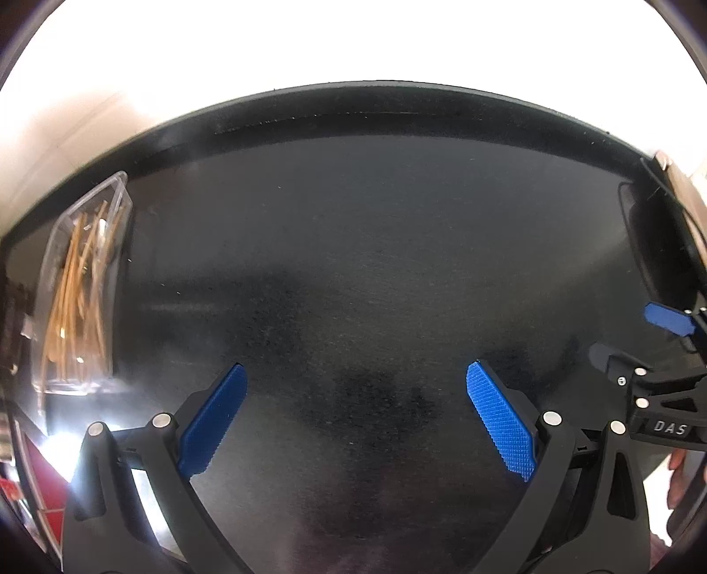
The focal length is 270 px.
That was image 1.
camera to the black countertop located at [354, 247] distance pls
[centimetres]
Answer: Around 26.1 cm.
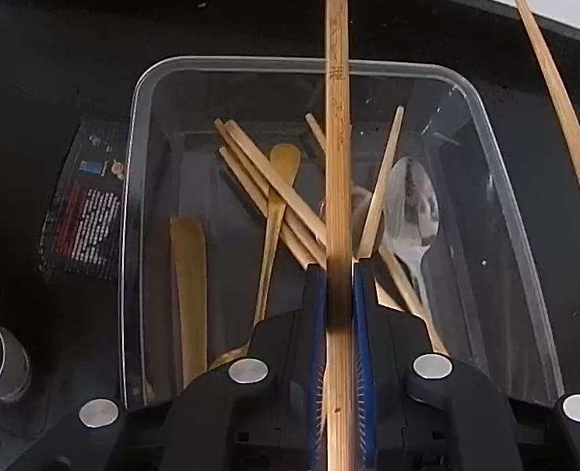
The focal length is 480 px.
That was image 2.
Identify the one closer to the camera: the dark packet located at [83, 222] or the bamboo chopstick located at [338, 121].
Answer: It's the bamboo chopstick.
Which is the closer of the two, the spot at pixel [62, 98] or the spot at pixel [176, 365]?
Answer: The spot at pixel [176, 365], by the look of it.
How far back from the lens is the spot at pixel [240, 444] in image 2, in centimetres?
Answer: Roughly 7.4 cm from the viewpoint.
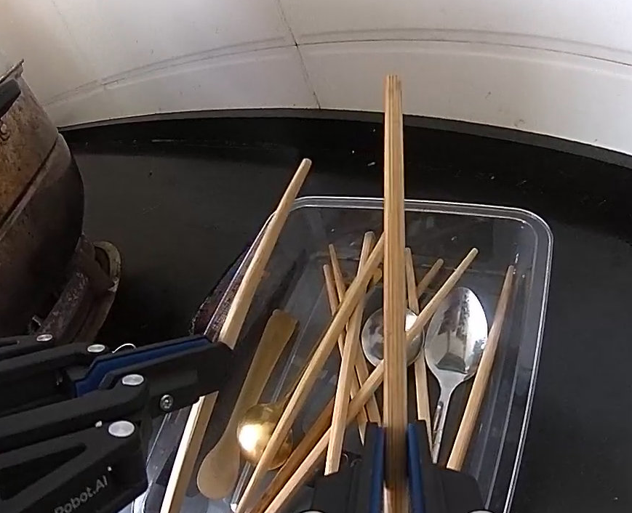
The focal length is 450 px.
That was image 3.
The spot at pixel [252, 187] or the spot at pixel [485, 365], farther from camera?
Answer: Farther: the spot at pixel [252, 187]
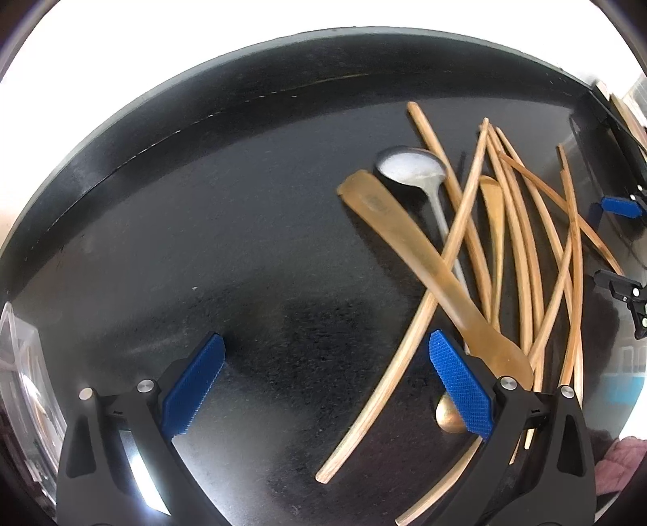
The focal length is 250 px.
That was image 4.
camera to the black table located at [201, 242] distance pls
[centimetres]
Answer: Approximately 13.2 cm.
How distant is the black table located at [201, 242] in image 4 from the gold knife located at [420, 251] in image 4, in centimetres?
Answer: About 11.7 cm apart.
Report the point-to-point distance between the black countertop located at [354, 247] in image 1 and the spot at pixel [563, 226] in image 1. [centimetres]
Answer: Approximately 27.8 cm.
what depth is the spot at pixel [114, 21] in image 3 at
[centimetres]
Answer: 51.3 cm, roughly.
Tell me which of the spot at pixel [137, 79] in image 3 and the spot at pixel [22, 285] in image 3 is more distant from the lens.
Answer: The spot at pixel [137, 79] in image 3 is farther.
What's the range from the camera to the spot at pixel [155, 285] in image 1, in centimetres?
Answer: 25.5 cm, roughly.
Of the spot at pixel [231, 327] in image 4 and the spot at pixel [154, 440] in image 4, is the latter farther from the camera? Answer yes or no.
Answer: No
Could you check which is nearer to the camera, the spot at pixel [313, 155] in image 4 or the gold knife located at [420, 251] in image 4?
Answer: Pretty sure it's the gold knife located at [420, 251] in image 4.
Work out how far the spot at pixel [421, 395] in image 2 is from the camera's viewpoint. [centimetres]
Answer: The spot at pixel [421, 395] in image 2 sits about 7.9 cm away.
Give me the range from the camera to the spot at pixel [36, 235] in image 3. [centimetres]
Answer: Depth: 34.4 cm.
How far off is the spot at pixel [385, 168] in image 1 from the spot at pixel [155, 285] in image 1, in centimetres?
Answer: Straight line: 30.0 cm.
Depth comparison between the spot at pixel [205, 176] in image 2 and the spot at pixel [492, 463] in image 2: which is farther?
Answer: My answer is the spot at pixel [205, 176] in image 2.
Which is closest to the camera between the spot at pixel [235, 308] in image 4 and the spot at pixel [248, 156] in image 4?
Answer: Closer: the spot at pixel [235, 308] in image 4
